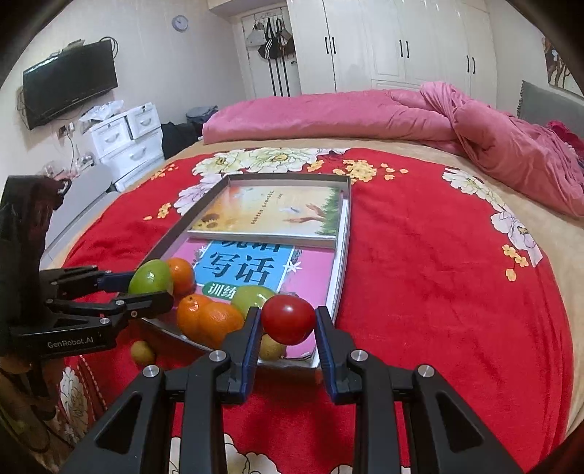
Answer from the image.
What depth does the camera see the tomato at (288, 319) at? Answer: Roughly 105 mm.
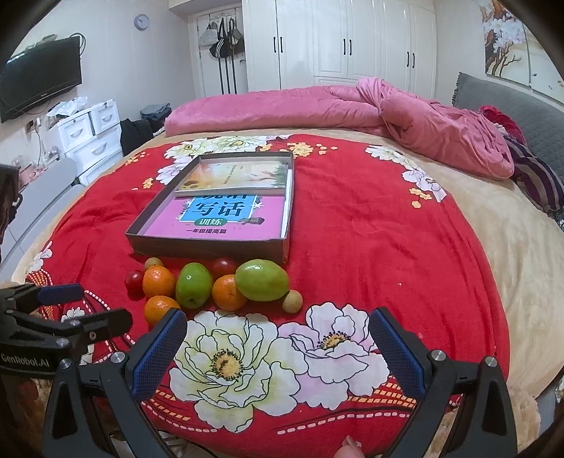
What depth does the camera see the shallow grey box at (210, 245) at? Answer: Roughly 241 mm.
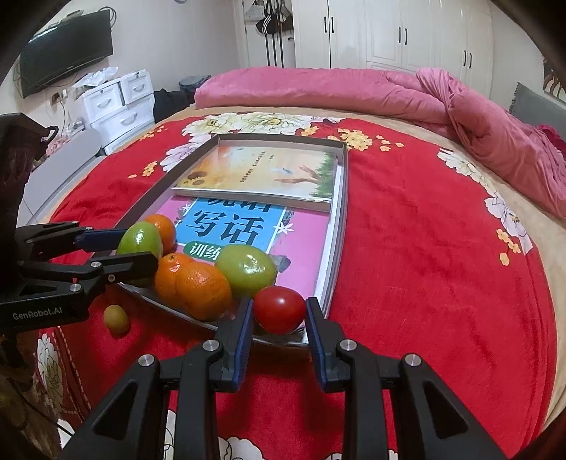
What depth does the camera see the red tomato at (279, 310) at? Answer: Roughly 105 mm.
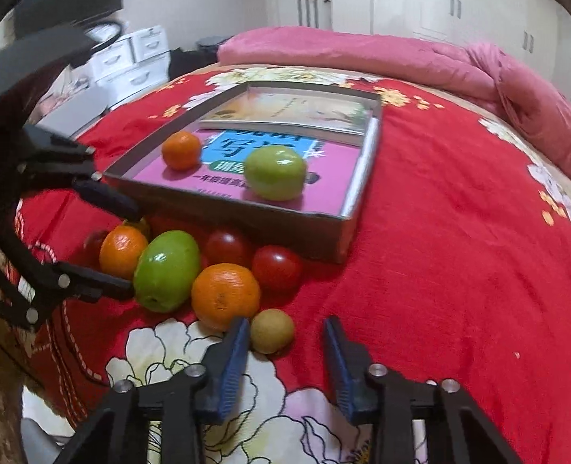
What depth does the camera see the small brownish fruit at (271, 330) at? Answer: Roughly 110 mm.
